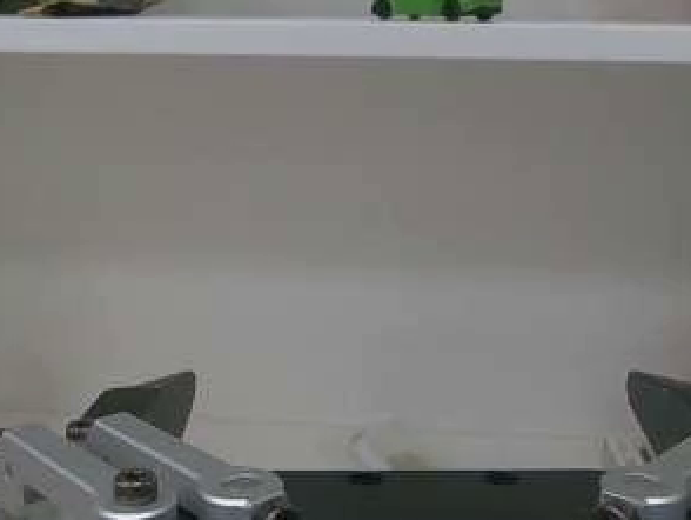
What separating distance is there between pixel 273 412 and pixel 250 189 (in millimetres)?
194

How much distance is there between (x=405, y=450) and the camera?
29.35 inches

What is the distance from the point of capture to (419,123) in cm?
72.5

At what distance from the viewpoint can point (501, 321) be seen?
762 millimetres

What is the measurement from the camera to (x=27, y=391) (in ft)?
2.709

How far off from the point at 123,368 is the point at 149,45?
1.274ft

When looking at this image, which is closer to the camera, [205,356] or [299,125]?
[299,125]

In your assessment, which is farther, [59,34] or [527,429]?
[527,429]

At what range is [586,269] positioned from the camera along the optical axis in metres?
0.743

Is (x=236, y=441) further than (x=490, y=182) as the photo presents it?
Yes

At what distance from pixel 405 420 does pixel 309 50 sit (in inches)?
15.77

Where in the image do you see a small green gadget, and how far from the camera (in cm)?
(438,3), 52.1 cm

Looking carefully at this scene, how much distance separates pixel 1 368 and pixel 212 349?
0.191 meters

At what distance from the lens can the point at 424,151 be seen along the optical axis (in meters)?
0.731

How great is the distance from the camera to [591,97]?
70.6 centimetres

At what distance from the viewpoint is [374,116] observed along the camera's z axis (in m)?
0.727

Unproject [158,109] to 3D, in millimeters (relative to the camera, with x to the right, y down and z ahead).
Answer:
(-151, -122, 745)

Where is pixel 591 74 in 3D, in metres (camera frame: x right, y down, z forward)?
(0.189, -0.143, 0.701)
